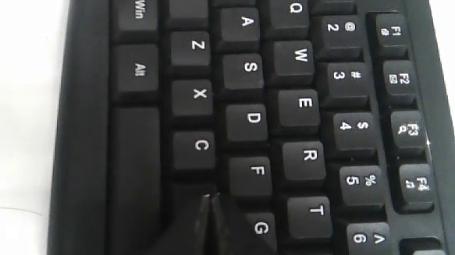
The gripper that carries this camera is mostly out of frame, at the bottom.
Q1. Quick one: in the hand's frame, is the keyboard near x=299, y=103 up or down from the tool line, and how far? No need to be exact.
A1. up: 4 cm

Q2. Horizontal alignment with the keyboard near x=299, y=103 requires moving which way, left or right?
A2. right

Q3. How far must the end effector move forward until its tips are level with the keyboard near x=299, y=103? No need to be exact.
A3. 3 cm

